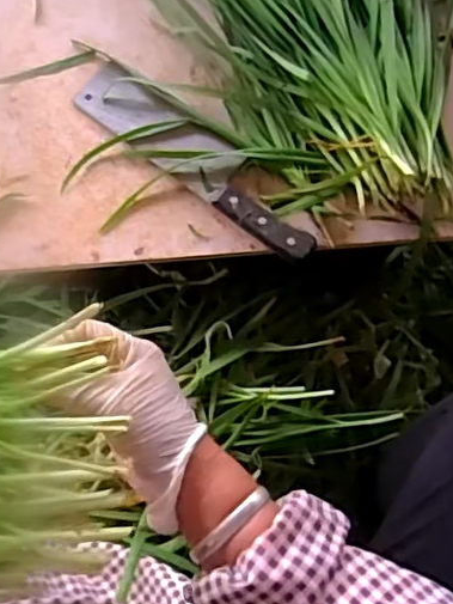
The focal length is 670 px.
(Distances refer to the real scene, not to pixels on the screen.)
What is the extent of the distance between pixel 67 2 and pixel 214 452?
1.646ft

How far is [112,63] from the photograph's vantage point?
2.158ft

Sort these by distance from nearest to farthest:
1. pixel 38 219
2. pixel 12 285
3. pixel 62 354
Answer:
pixel 62 354
pixel 38 219
pixel 12 285

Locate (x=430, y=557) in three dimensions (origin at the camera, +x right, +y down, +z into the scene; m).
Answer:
(0.137, 0.172, 0.477)

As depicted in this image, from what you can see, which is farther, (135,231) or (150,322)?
(150,322)

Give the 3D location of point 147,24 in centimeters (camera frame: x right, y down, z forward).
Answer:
(-8.1, -28.7, 67.5)

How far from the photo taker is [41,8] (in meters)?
0.670

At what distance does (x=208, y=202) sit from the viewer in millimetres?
620

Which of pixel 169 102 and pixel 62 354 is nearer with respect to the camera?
pixel 62 354

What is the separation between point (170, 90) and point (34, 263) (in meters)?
0.215

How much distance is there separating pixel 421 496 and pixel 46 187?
0.411m

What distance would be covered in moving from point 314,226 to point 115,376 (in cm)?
28.5

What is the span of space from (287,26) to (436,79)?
15.0cm

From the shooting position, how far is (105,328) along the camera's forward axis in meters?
0.435

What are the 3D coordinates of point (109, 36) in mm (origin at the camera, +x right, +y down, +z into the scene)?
(-120, -272, 667)

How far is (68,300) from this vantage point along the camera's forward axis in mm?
786

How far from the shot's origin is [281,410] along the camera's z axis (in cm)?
64.2

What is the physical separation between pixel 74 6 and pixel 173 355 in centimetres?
37.4

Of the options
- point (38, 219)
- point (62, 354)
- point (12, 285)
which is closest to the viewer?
point (62, 354)

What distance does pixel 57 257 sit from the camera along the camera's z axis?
0.602 metres

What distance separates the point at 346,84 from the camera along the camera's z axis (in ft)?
2.003

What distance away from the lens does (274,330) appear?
2.272 ft
